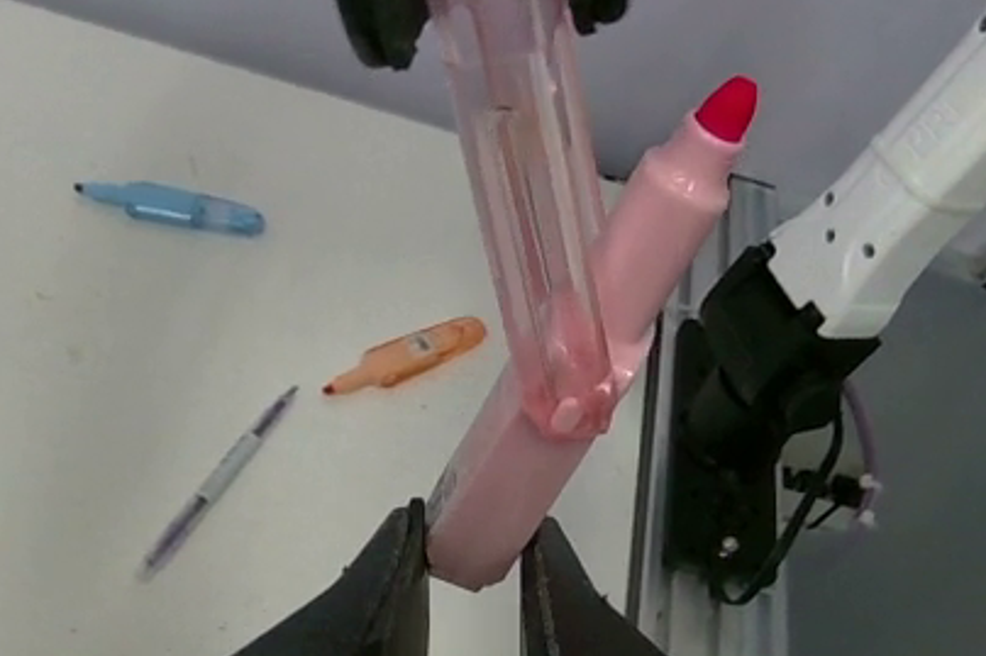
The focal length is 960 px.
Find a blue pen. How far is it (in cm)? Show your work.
Location: (145, 201)
Edges: (74, 188), (261, 222)
Apparent span = √((261 - 74)² + (222 - 188)²) = 190 px
Real span ≈ 12.0 cm
Depth = focal length × real span / apparent span = 960 × 12.0 / 190 = 60.6 cm
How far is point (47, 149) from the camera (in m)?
0.630
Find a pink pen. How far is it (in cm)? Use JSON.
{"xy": [503, 481], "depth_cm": 12.1}
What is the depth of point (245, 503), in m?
0.515
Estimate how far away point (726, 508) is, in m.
0.576
